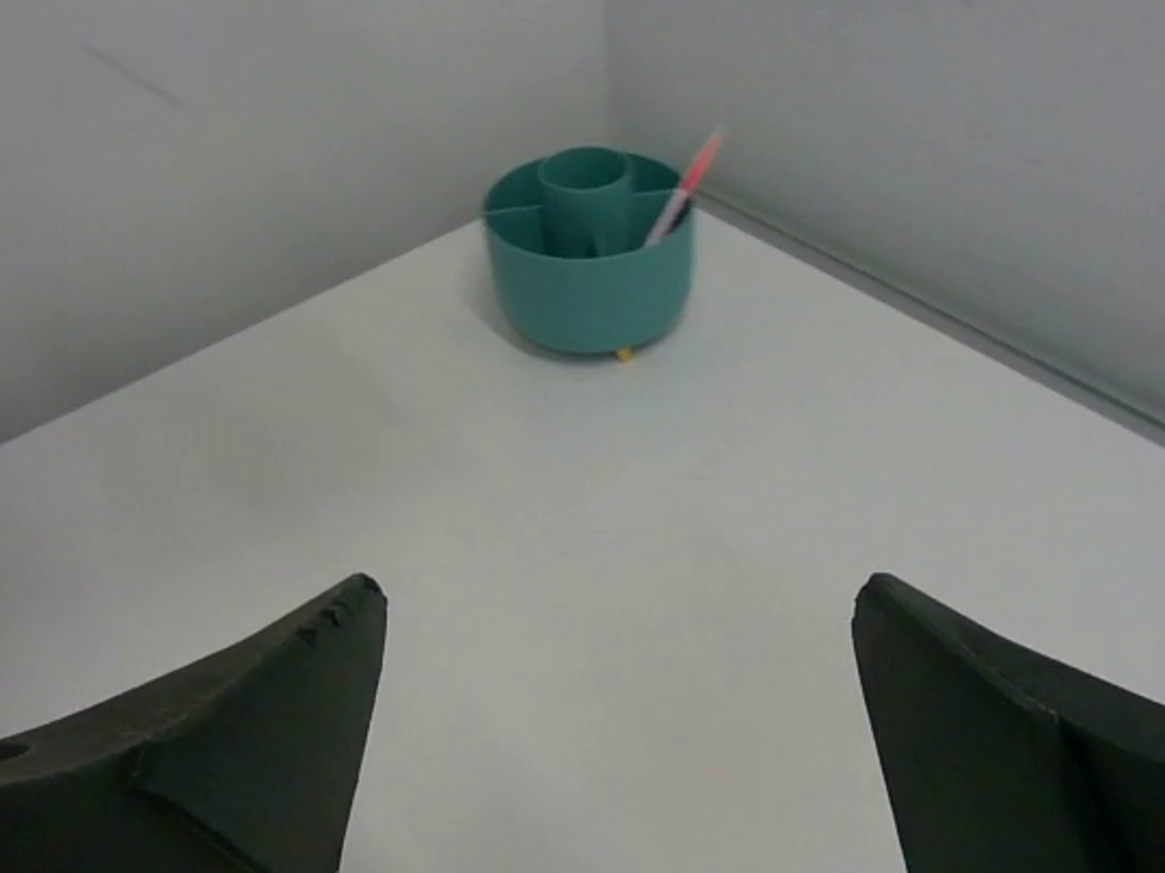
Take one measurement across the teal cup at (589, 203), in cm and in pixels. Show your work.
True size ≈ 5.7 cm
Endpoints: (543, 203), (630, 203)
Apparent size = 630 - 543 = 87 px
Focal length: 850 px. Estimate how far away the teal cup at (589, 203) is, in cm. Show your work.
Depth = focal length · true size / apparent size = 850 · 5.7 / 87 = 55.7 cm
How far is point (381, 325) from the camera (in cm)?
65.0
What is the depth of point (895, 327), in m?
0.63
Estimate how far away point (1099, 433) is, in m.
0.55
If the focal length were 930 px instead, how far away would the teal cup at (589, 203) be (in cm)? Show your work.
Depth = focal length · true size / apparent size = 930 · 5.7 / 87 = 60.9 cm
